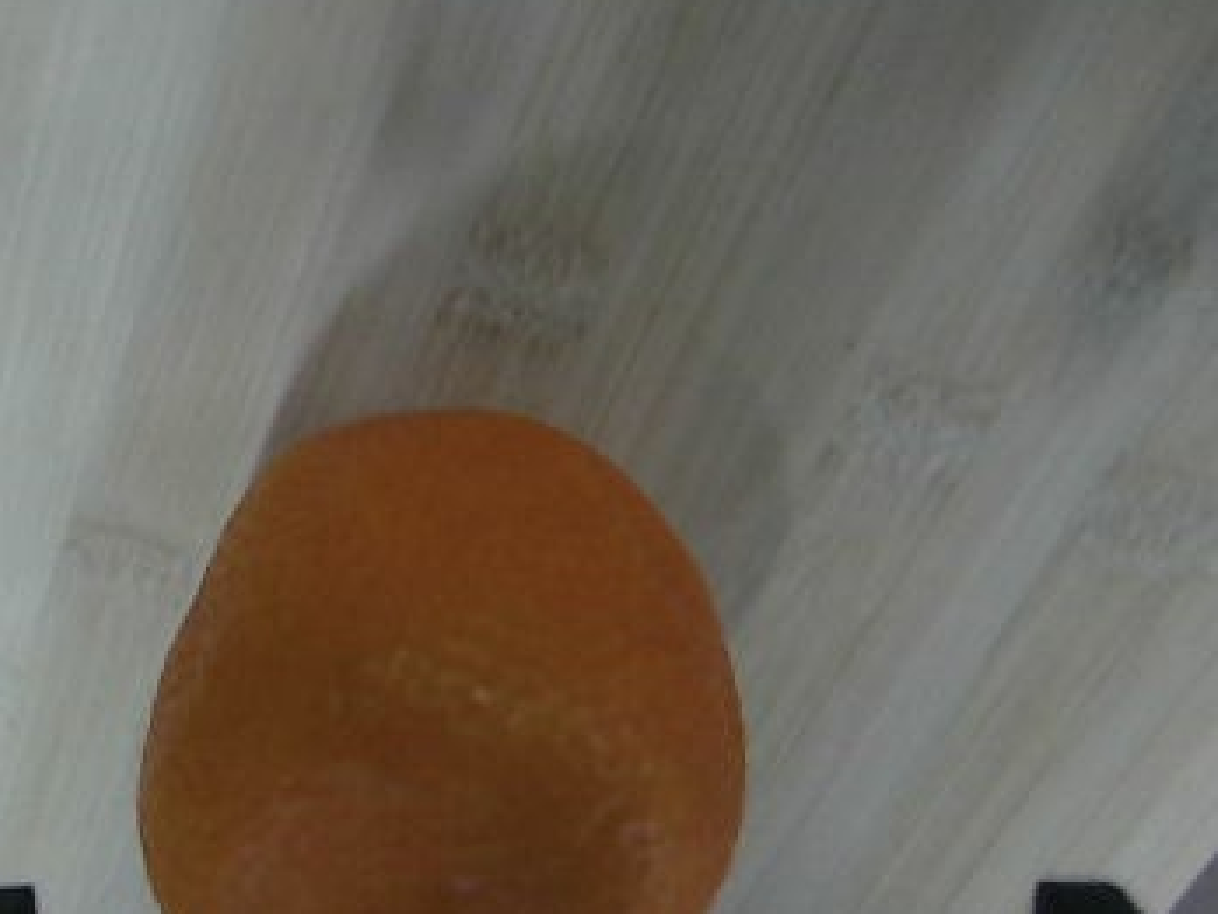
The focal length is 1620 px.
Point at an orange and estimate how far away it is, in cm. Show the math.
Position in the image: (442, 789)
Opposite edges: (187, 621), (727, 865)
Apparent size = √((727 − 187)² + (865 − 621)²) = 593 px
True size ≈ 6.4 cm
Depth = focal length × true size / apparent size = 1620 × 6.4 / 593 = 17.5 cm
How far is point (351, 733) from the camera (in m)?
0.163
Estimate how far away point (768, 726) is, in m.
0.241
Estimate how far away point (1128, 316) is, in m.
0.206
